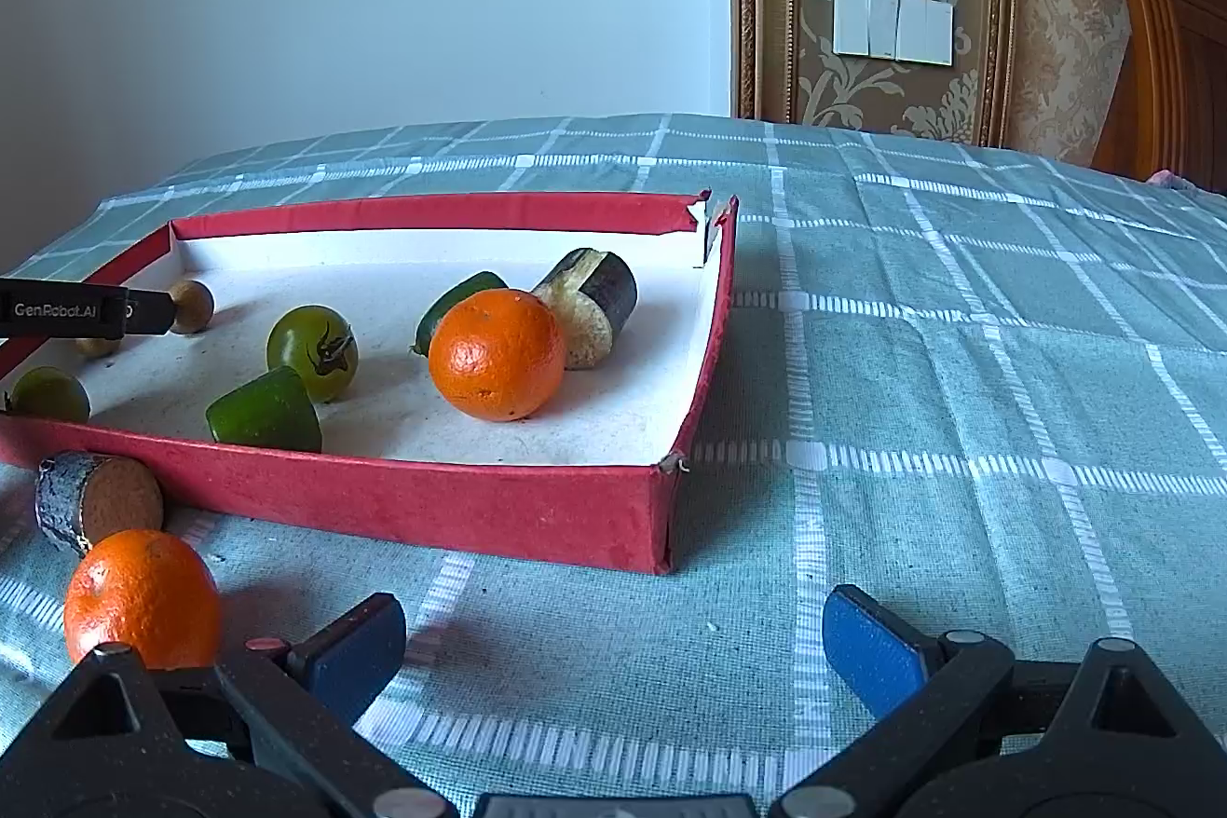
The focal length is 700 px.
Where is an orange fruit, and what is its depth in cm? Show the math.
Location: (495, 358)
Edges: (429, 354), (565, 354)
Span in pixels = 565 − 429 = 136 px
True span ≈ 4.3 cm
Depth = focal length × true span ÷ span in pixels = 700 × 4.3 ÷ 136 = 22.1 cm
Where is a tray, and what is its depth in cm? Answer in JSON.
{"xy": [578, 483], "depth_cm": 15.4}
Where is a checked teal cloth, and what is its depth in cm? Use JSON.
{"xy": [1013, 396], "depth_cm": 23.0}
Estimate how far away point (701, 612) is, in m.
0.162
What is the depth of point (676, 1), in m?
0.759
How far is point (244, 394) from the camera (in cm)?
18.8
